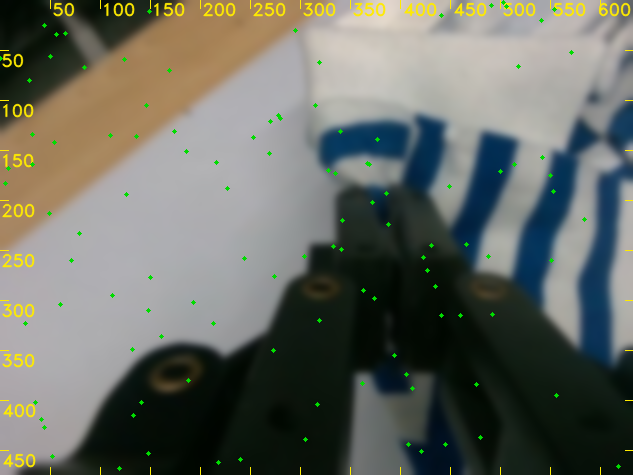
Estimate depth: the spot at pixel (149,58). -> 252 millimeters
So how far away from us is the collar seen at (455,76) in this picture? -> 101 millimeters
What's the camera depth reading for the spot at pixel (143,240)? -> 176 millimeters
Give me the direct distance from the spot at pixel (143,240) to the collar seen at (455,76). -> 133 millimeters
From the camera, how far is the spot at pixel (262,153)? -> 180 millimeters
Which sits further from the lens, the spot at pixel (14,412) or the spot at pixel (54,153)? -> the spot at pixel (54,153)
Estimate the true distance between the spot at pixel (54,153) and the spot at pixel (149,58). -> 74 millimeters
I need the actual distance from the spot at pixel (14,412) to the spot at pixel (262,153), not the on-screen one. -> 129 millimeters
